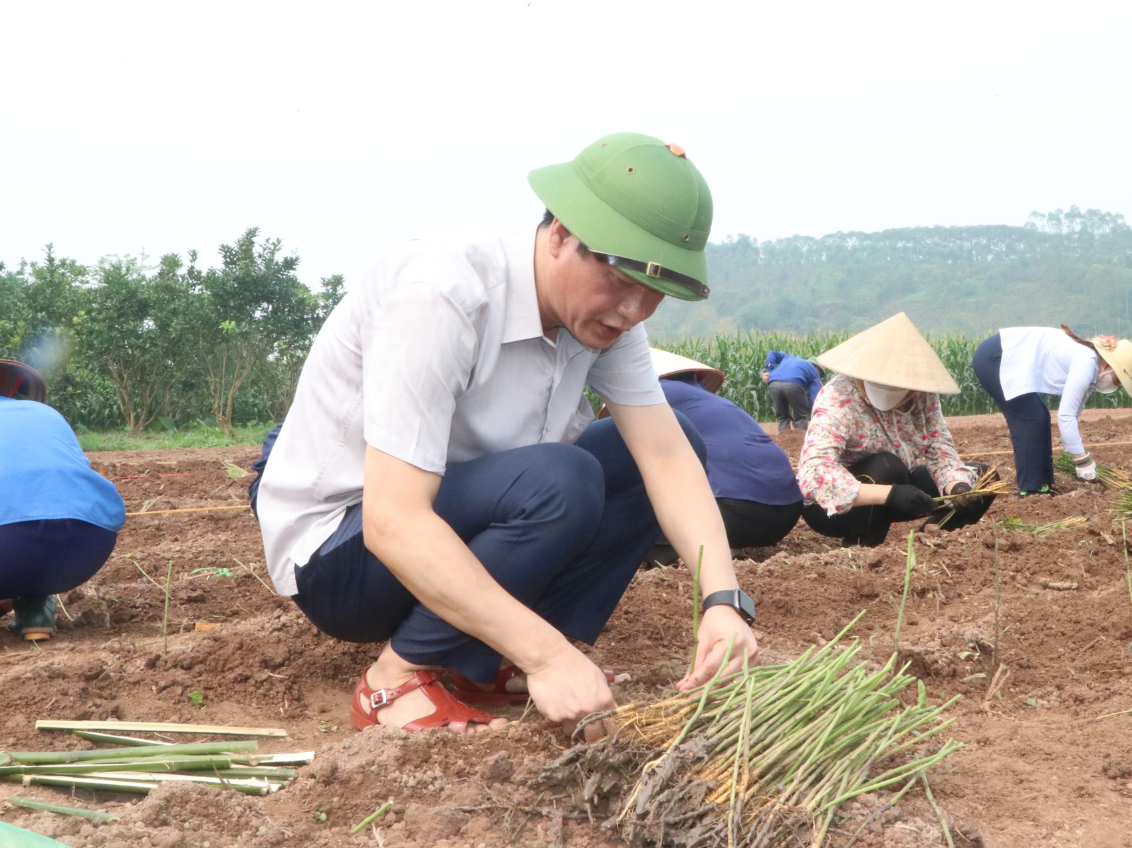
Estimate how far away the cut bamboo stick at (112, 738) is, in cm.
177.2
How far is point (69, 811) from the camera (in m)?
1.42
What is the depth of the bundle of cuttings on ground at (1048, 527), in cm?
402.3
